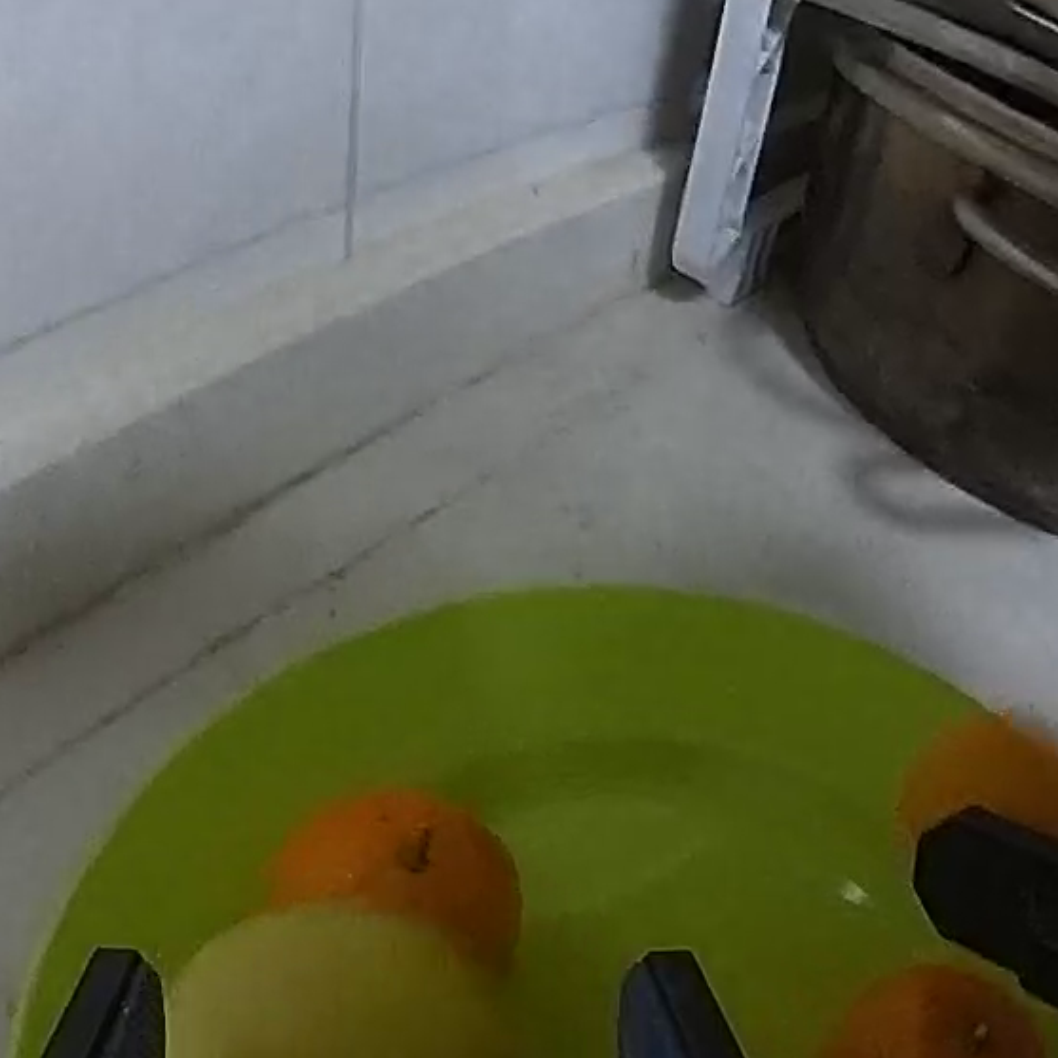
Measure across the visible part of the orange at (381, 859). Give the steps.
Actual size ≈ 3.8 cm
Edge pixels: (290, 832), (519, 900)
Size in pixels = sqrt((519 - 290)^2 + (900 - 832)^2) = 239 px
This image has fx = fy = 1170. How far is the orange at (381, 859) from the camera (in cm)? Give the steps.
Distance from the camera = focal length * actual size / size in pixels = 1170 * 3.8 / 239 = 18.6 cm
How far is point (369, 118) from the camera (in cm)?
25.7
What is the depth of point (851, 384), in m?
0.330
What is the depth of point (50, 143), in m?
0.200
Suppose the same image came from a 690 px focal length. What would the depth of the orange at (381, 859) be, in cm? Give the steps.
Distance from the camera = focal length * actual size / size in pixels = 690 * 3.8 / 239 = 11.0 cm
